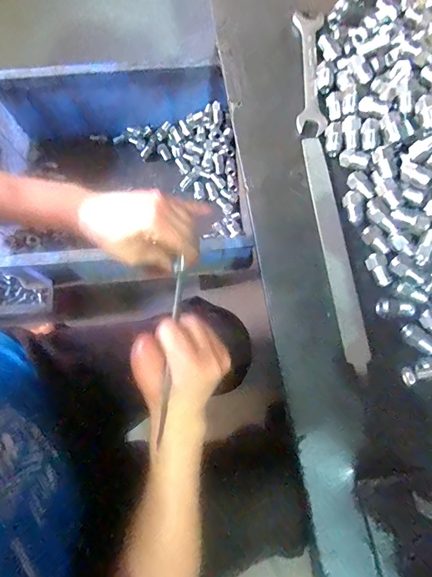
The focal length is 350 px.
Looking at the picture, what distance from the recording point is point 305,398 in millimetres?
335

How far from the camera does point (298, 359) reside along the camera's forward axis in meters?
0.35

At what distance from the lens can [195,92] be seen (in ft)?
1.87

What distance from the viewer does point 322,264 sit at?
362 mm

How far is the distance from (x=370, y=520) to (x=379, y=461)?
5.0 centimetres

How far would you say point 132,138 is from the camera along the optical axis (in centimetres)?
63.0

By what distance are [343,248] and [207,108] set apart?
37.0cm

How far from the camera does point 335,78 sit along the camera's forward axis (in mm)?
403

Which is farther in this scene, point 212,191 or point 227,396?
point 227,396

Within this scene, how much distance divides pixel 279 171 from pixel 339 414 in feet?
0.86

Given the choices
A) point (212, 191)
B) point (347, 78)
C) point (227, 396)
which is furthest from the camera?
point (227, 396)

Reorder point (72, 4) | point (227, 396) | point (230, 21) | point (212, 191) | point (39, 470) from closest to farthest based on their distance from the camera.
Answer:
point (39, 470) → point (230, 21) → point (212, 191) → point (227, 396) → point (72, 4)

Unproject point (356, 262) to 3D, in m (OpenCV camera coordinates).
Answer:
(0.149, -0.028, 0.369)

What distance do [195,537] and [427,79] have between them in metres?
0.51

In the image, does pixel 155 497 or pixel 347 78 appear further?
pixel 347 78

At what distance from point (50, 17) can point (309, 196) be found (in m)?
1.72

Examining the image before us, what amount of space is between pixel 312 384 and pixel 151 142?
1.657 feet

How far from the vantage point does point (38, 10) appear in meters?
1.46

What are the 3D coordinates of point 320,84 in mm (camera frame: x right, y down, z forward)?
(123, -240, 409)

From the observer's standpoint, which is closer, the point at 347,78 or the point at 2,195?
the point at 2,195

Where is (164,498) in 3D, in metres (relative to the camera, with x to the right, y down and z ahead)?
(-0.048, 0.192, 0.318)

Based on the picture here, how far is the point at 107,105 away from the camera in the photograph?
1.918 feet

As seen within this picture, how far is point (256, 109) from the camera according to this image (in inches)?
16.24
